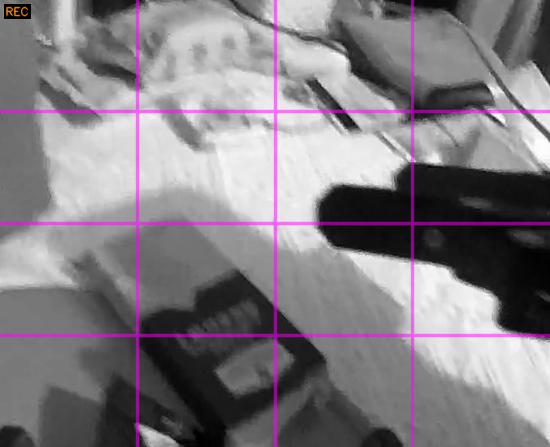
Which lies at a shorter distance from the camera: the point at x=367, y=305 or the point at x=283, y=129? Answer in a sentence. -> In the depth comparison of the point at x=367, y=305 and the point at x=283, y=129, the closer one is the point at x=367, y=305.
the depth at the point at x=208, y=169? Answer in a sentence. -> The depth of the point at x=208, y=169 is 315 mm.
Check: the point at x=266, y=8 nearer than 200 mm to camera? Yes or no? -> no
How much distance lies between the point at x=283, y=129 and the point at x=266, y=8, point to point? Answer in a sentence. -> In the real scene, the point at x=283, y=129 and the point at x=266, y=8 are separated by 154 mm, point to point.
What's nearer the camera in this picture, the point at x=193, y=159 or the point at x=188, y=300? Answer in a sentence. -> Between the point at x=193, y=159 and the point at x=188, y=300, the one closer to the camera is the point at x=188, y=300.
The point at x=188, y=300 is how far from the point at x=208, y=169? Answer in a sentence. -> Measured in 3D, the distance from the point at x=208, y=169 to the point at x=188, y=300 is 132 mm.
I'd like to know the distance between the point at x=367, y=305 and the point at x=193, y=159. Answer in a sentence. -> Taking depth into account, the point at x=367, y=305 and the point at x=193, y=159 are 146 mm apart.
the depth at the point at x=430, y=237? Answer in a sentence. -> The distance from the camera to the point at x=430, y=237 is 126 mm.
